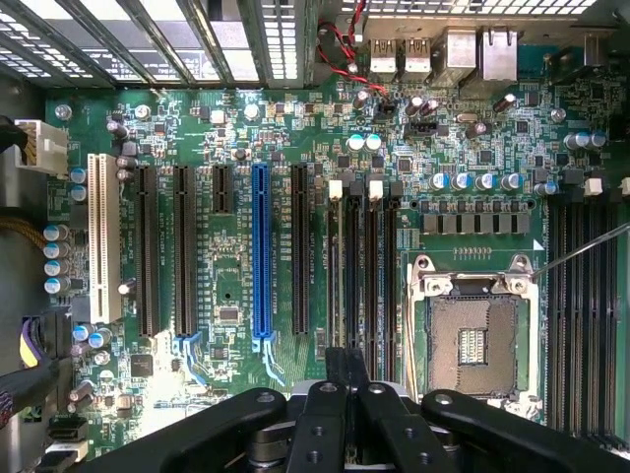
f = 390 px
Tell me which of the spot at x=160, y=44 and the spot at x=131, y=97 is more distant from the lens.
spot at x=131, y=97
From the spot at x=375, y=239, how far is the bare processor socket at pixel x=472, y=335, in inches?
3.0
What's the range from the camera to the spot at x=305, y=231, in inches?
8.2
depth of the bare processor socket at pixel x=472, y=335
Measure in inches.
8.5
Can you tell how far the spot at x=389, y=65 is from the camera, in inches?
7.7
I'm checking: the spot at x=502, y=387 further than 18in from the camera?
no
